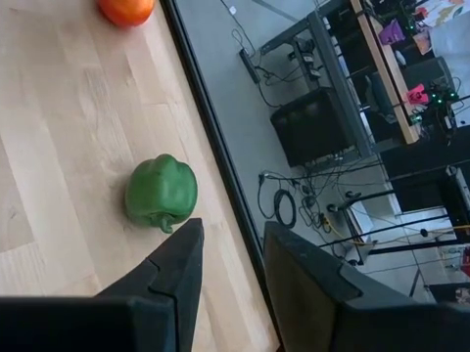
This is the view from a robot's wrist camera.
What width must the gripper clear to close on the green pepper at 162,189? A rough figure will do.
about 8 cm
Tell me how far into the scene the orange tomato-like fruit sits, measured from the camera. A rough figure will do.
about 42 cm
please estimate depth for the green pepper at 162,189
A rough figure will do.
about 34 cm
